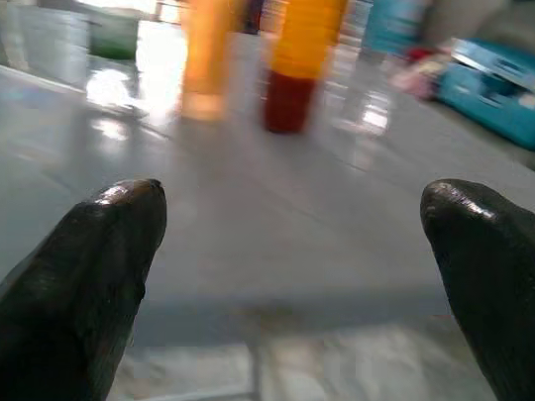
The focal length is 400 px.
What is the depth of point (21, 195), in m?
0.25
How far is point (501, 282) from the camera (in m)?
0.07
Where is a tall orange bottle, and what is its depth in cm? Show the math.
Position in the image: (209, 29)
Endpoints: (185, 30), (233, 34)
Size in pixels = sqrt((233 - 185)^2 + (34 - 30)^2) = 48 px
Real size: about 4.6 cm
Depth = focal length * real size / size in pixels = 400 * 4.6 / 48 = 38.3 cm
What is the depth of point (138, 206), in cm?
8.4
